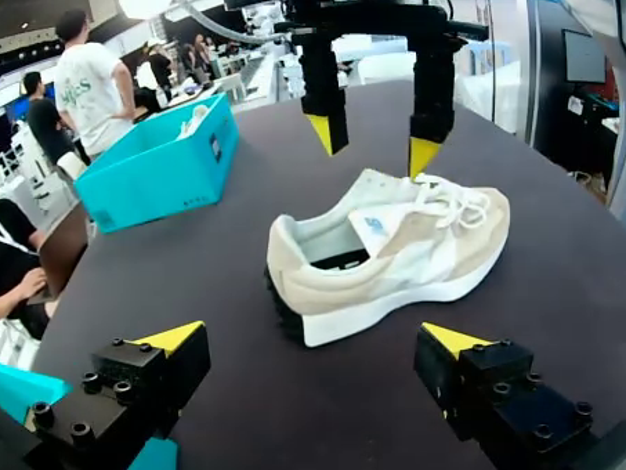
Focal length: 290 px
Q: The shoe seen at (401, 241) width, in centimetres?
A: 13.4
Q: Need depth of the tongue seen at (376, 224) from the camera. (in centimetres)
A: 25.5
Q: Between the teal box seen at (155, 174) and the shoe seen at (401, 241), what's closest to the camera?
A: shoe
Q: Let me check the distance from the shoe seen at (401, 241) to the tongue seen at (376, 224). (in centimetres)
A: 3.7
